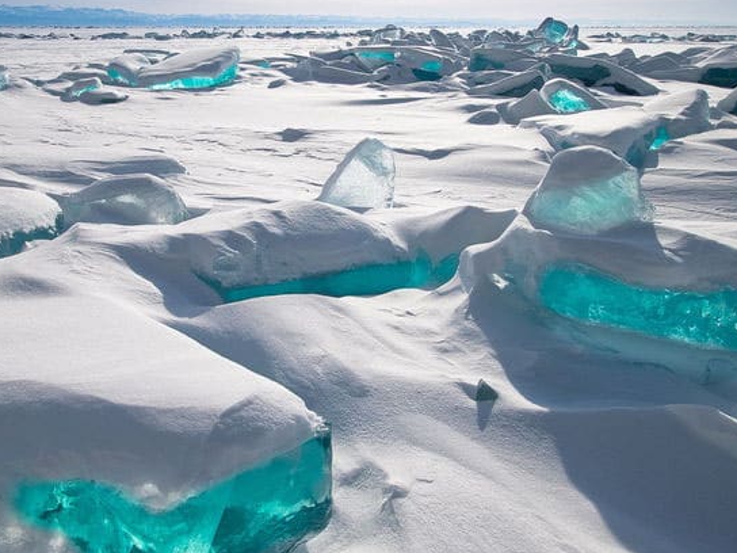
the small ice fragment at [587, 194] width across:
0.40 m
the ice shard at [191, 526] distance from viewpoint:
1.63 m
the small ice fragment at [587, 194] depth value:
2.86 m
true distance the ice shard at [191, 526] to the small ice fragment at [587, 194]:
1.83 m
